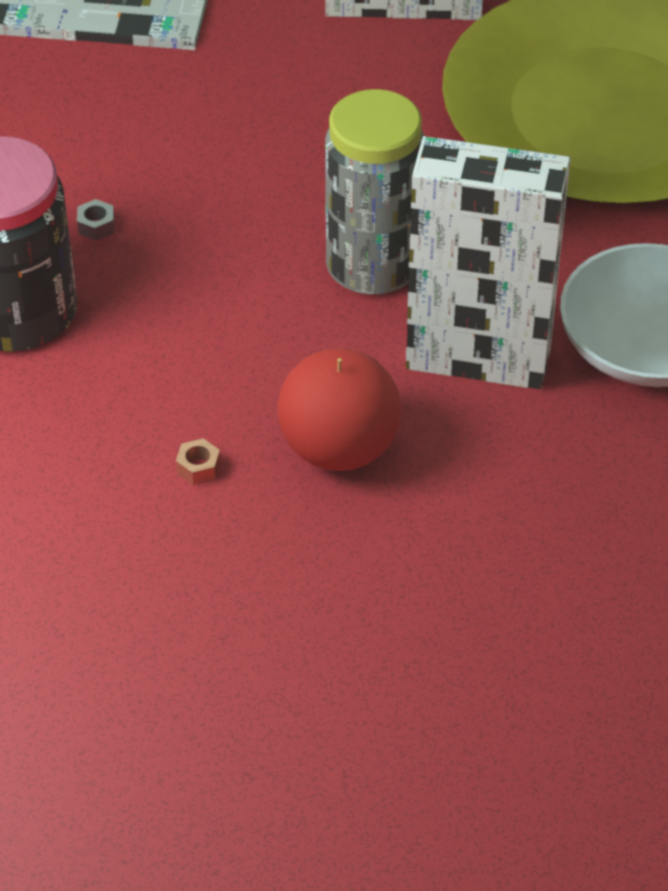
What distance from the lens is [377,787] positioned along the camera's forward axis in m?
1.348

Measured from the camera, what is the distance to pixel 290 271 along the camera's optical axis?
1.629 m

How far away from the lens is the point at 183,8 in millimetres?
1807

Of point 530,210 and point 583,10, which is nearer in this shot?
point 530,210

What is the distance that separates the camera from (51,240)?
4.974ft

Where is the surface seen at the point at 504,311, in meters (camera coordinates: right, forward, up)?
(0.112, 1.505, 0.088)

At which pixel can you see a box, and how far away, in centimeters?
(484, 261), 147.4 centimeters

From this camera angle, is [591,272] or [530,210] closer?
[530,210]

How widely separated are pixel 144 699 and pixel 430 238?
1.135ft

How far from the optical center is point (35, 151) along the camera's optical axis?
1519 mm

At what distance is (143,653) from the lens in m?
1.411

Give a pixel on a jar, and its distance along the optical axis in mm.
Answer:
(370, 190), 1531 mm

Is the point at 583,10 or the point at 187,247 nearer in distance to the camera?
the point at 187,247

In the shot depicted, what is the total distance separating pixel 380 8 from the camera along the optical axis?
1806 millimetres

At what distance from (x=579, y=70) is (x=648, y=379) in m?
0.348

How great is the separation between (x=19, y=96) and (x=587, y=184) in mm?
441

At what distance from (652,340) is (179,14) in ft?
1.600

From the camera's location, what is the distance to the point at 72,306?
5.193 ft

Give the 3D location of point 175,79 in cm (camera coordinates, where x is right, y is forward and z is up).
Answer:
(-12.2, 176.5, 28.2)
